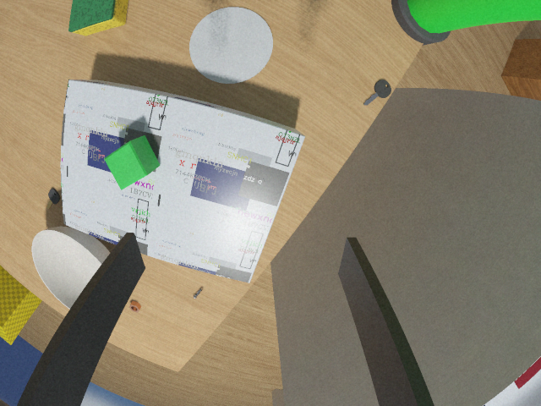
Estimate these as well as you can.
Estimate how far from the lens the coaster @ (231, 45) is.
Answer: The camera is 219 mm from the coaster @ (231, 45).
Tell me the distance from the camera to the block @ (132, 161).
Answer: It's about 178 mm away.
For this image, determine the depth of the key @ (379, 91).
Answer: I'd say 247 mm.
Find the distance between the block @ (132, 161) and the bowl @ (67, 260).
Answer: Around 305 mm, point to point.
